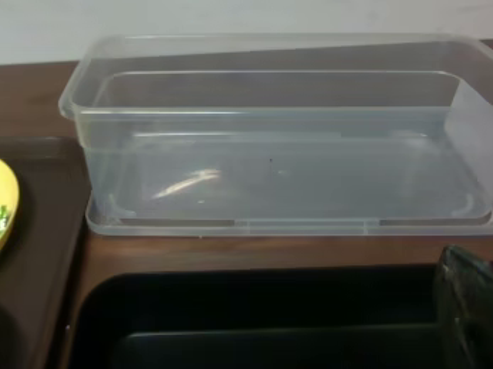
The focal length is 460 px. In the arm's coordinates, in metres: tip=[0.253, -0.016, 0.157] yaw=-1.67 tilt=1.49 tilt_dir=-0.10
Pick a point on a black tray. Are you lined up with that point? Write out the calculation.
Black tray: at (328, 320)
Going straight down, the gripper lands: below the image
Offset right in the image ≈ 0.064 m
Offset up in the image ≈ 0.108 m
Image right, in the arm's axes = (cos(yaw), sin(yaw)) = (cos(-1.67), sin(-1.67)) = (-0.099, -0.995)
Image up, in the arm's axes = (-sin(yaw), cos(yaw)) = (0.995, -0.099)
Move = offset right * image right + offset up * image up = 0.064 * (-0.099, -0.995) + 0.108 * (0.995, -0.099) = (0.101, -0.074) m
Target = tip + move = (0.253, -0.016) + (0.101, -0.074) = (0.354, -0.090) m
Distance to move = sqrt(0.101^2 + (-0.074)^2) = 0.125 m
Lined up (within 0.02 m)? 0.125 >= 0.02, so no
